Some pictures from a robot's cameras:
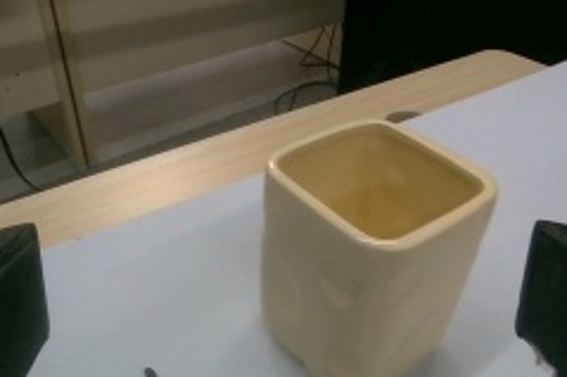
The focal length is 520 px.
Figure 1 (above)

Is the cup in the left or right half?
right
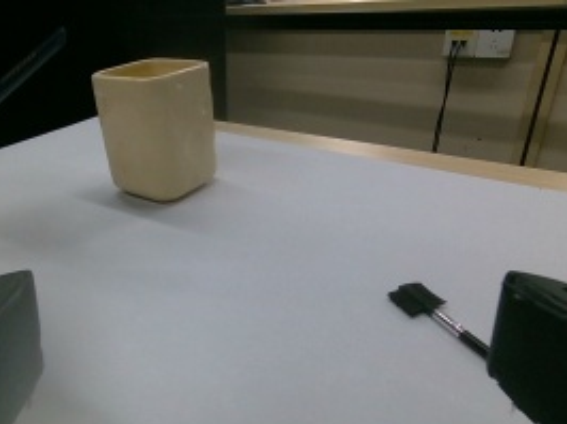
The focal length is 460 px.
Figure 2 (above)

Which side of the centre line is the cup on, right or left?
left
